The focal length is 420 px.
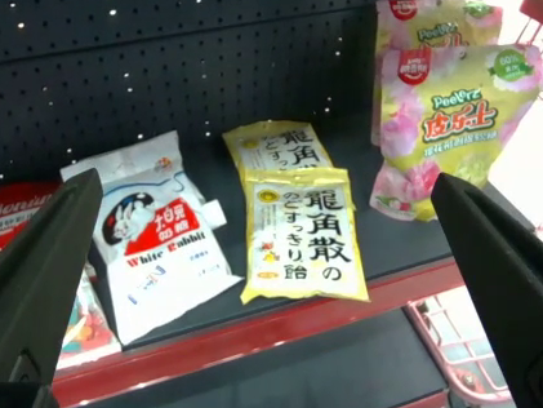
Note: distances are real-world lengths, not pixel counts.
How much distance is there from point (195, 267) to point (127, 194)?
0.120 m

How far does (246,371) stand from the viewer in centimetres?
77.2

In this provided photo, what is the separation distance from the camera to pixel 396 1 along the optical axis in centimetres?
55.0

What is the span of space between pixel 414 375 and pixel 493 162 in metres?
0.455

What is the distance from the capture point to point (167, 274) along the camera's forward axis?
1.421ft

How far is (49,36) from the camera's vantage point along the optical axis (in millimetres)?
447

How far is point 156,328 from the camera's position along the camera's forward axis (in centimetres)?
41.9

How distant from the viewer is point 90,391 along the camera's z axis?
15.85 inches

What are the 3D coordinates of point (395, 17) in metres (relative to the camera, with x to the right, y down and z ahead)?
(0.154, -0.235, 0.548)

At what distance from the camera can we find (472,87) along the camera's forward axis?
460 mm

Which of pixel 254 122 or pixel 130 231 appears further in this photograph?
pixel 254 122

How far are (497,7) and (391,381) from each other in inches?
24.30

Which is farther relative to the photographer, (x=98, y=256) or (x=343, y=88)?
(x=343, y=88)

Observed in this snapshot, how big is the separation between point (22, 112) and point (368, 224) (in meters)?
0.445

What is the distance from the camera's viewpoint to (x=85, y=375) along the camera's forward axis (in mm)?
394

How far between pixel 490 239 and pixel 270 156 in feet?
1.576

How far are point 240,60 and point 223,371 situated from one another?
0.543 meters

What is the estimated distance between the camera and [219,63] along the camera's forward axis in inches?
21.55

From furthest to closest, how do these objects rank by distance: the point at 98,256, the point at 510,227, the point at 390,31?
the point at 390,31 → the point at 98,256 → the point at 510,227

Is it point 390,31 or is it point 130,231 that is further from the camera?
point 390,31

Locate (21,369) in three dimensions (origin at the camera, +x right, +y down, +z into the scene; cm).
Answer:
(-4.7, 3.1, 7.5)

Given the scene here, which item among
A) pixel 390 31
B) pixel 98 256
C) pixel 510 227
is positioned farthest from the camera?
pixel 390 31

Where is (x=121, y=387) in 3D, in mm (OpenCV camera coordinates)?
(-152, 186, 414)
